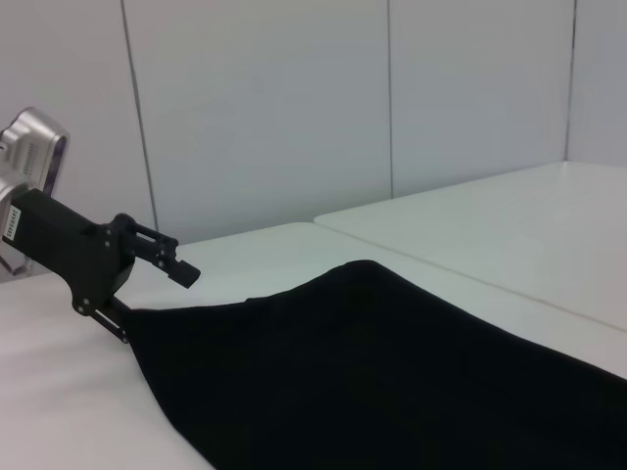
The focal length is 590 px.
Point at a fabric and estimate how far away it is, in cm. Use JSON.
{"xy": [351, 369], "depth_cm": 43.1}
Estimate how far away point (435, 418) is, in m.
0.37
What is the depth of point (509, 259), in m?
0.65
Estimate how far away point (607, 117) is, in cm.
107.1
